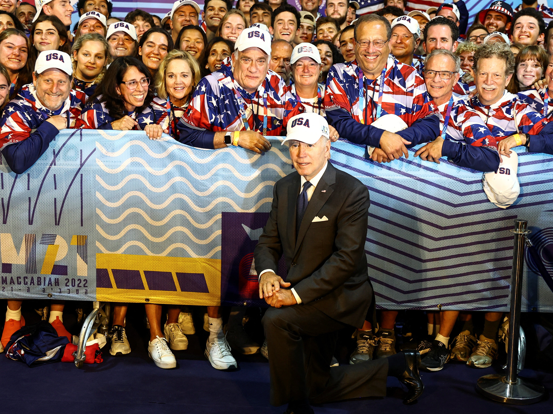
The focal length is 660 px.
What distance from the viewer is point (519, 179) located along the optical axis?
14.5 feet

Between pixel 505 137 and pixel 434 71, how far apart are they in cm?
74

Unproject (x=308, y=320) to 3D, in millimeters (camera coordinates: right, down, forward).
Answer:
(181, 635, 3737)

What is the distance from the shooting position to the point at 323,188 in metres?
3.85

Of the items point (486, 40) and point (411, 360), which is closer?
point (411, 360)

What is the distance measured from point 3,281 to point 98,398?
3.93ft

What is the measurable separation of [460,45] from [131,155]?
3350mm

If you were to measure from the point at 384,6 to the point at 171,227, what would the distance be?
6.05m

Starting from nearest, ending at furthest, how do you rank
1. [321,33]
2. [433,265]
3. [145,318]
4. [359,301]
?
[359,301] → [433,265] → [145,318] → [321,33]

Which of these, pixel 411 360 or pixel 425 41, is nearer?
pixel 411 360

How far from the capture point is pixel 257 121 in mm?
4910

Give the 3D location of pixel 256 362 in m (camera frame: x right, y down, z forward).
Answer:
(-0.14, 1.11, 4.78)

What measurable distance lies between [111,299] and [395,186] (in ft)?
7.01

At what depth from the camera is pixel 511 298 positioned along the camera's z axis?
167 inches

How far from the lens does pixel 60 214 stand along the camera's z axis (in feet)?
15.0

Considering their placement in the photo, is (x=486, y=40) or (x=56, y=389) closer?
(x=56, y=389)

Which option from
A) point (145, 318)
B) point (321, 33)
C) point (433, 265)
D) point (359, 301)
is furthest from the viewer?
point (321, 33)

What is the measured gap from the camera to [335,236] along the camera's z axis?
151 inches

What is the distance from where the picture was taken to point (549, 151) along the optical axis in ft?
14.4

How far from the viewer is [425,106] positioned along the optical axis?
4826 mm

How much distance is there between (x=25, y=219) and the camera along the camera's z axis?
459 cm

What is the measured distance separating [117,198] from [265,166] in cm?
103

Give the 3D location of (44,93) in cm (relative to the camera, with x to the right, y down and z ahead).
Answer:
(-164, -80, 471)
